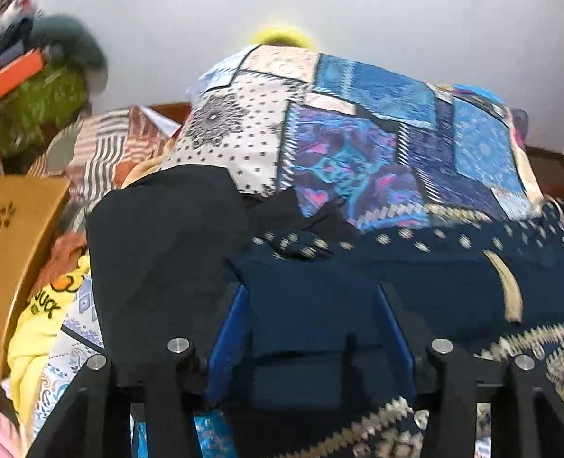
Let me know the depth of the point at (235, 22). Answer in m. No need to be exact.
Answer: 1.00
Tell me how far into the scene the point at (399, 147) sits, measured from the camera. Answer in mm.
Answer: 453
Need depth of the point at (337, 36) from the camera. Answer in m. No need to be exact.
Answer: 1.05
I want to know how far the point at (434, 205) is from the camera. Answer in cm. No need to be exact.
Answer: 30
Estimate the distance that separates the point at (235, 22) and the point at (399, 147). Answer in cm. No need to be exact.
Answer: 101
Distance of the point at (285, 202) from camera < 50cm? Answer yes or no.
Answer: yes
